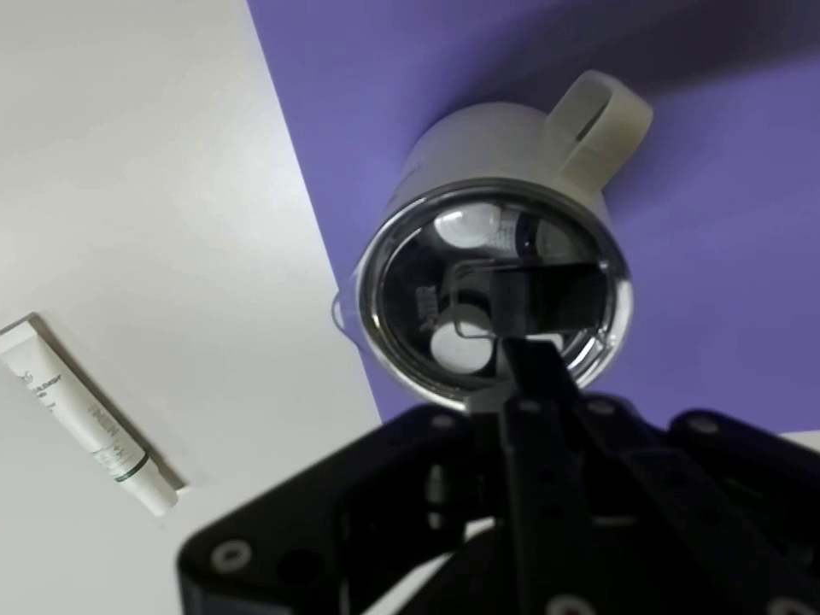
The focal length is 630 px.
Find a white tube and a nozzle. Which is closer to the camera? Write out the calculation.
White tube: at (82, 411), depth ≈ 36.4 cm
Nozzle: at (530, 300), depth ≈ 19.7 cm
Compare the depths: 19.7 < 36.4
Closer: nozzle
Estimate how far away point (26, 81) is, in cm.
28.0
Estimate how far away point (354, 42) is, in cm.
25.2
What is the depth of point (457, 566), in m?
0.088
